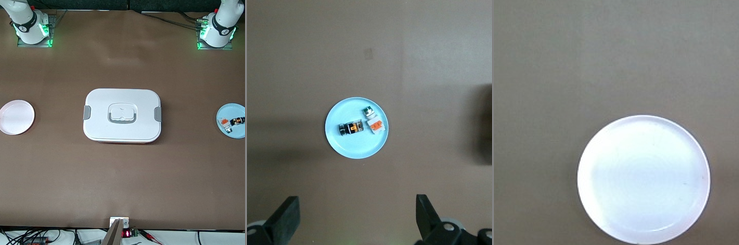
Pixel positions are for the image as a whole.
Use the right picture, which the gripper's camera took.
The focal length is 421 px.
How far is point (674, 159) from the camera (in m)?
0.60
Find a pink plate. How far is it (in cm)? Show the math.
Location: (644, 179)
Endpoints: (576, 180), (710, 180)
Size in pixels = 710 − 576 = 134 px
Physical size ≈ 18.7 cm
Distance = focal length × physical size ÷ size in pixels = 421 × 18.7 ÷ 134 = 58.8 cm
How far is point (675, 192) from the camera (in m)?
0.61
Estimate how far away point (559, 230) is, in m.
0.62
